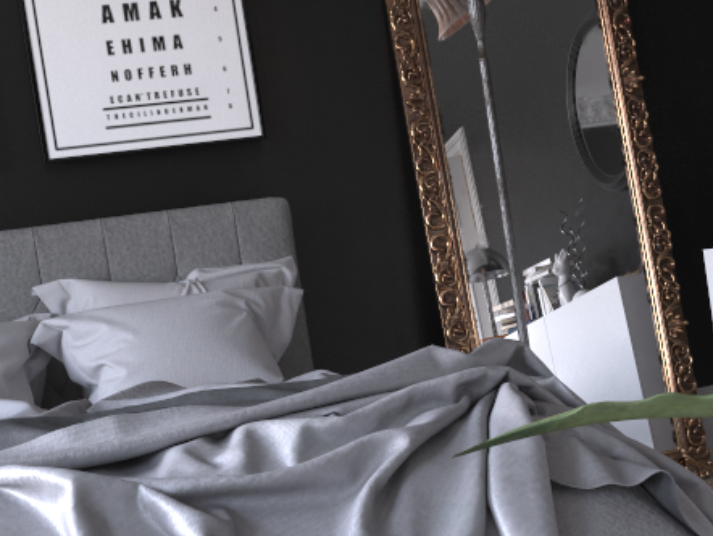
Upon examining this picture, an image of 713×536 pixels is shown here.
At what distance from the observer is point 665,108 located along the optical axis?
575cm

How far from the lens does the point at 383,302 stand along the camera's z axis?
5423 mm

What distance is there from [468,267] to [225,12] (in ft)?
4.22

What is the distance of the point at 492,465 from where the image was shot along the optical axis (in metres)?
2.61

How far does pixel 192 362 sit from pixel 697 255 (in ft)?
7.66

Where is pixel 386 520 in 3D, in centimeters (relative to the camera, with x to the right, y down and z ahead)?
(5, 45, 255)

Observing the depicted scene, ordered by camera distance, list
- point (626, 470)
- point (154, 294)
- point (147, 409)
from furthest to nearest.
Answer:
point (154, 294)
point (147, 409)
point (626, 470)

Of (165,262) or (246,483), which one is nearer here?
(246,483)

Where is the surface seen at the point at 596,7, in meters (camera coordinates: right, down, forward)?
(0.95, -1.03, 5.65)

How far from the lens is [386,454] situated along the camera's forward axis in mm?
2629

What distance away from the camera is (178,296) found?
4865mm

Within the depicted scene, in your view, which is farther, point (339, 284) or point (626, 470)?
point (339, 284)

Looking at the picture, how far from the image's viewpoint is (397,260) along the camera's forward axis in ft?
17.9

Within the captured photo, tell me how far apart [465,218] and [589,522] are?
9.42ft

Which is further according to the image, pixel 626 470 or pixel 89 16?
pixel 89 16

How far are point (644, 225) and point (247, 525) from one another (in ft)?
10.9

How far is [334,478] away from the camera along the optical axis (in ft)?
8.51

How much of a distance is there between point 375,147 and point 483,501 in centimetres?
302

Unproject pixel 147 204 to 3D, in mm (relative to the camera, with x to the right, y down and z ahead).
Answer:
(-748, -226, 5227)

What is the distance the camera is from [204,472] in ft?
8.82

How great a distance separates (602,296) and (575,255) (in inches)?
7.5

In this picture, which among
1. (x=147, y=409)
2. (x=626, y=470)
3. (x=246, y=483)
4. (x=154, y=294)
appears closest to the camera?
(x=246, y=483)

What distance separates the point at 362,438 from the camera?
2.64 metres
